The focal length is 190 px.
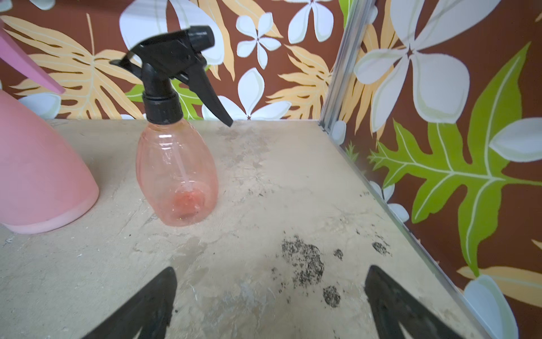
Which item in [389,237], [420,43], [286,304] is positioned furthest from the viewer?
[420,43]

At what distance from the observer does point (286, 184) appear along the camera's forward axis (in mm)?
316

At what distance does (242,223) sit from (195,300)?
9.2cm

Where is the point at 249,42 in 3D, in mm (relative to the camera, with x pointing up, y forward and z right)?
(252, 405, -44)

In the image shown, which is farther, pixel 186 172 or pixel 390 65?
pixel 390 65

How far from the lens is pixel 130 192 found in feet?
0.87

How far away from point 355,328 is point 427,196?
9.08 inches

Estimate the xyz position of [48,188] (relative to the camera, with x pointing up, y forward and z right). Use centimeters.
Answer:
(-1.8, 19.5, -22.7)

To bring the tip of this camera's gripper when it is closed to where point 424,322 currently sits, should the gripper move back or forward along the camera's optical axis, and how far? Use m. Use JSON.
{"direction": "back", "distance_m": 0.033}

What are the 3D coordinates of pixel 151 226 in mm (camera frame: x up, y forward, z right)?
(-66, 234, -146)

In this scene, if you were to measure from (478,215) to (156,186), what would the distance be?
15.17 inches

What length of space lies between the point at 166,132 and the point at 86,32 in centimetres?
34.6

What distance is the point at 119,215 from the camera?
0.783ft

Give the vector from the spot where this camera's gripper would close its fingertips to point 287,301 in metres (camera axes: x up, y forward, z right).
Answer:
(-0.073, 0.096, 0.017)

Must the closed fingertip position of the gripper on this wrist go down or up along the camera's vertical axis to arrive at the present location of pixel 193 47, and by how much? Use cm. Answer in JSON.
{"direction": "up", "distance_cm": 13.6}

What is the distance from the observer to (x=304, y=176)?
0.34 meters

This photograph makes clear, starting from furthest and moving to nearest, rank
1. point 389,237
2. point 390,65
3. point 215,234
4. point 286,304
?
point 390,65
point 389,237
point 215,234
point 286,304

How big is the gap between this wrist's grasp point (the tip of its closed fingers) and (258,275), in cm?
12.5

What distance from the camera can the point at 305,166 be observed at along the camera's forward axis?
35.7 cm

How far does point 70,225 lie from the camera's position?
22.2 cm

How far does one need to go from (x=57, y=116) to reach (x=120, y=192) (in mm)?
322

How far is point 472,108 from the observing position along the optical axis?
0.787 feet

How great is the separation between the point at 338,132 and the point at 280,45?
256mm

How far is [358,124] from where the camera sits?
0.45m

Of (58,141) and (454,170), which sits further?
(454,170)

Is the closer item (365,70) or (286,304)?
(286,304)

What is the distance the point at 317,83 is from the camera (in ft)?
1.62
